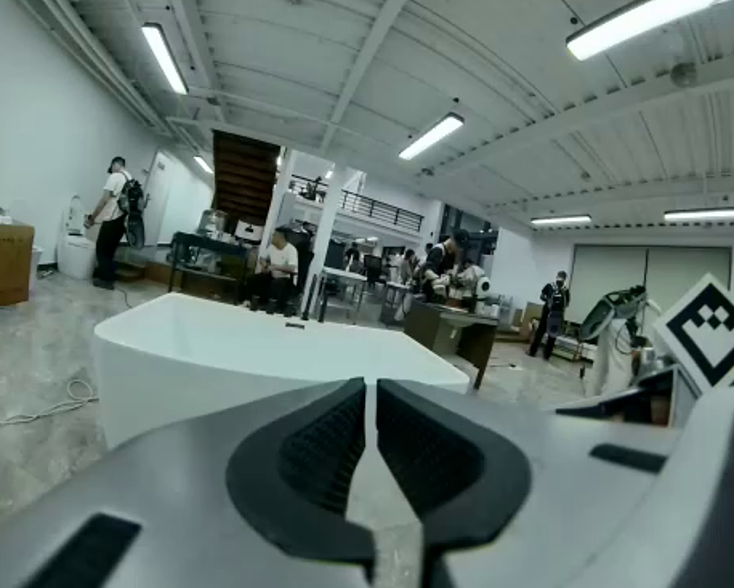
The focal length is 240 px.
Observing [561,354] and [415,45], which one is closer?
[415,45]

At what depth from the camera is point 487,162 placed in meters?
3.145

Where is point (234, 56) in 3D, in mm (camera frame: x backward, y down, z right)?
(-1736, -2598, -1515)

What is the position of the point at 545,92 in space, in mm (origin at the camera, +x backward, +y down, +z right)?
(-1486, -1846, 1712)

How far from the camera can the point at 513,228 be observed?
513.6 centimetres

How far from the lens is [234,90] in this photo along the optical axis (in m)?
2.399

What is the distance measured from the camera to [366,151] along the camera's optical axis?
3725 mm

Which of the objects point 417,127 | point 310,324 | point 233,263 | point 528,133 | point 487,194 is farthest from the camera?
point 487,194

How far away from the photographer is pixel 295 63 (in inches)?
73.07

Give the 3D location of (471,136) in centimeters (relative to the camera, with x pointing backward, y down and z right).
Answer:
(-263.9, -204.9, 140.7)

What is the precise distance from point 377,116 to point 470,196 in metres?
2.913

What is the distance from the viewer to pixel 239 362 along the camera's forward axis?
29.38 inches

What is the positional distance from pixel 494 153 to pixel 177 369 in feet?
11.908

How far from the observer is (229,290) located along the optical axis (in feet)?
11.423

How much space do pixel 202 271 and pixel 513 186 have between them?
535.3cm

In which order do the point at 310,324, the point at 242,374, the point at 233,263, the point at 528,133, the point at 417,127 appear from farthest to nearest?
the point at 233,263 > the point at 417,127 > the point at 528,133 > the point at 310,324 > the point at 242,374

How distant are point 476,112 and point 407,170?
2.082 metres

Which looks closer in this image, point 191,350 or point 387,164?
point 191,350

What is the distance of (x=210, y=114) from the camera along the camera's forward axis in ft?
9.493

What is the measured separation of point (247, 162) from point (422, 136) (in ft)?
11.544

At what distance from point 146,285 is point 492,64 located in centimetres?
502.5

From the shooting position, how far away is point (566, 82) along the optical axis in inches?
49.93

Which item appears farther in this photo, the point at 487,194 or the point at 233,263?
the point at 487,194
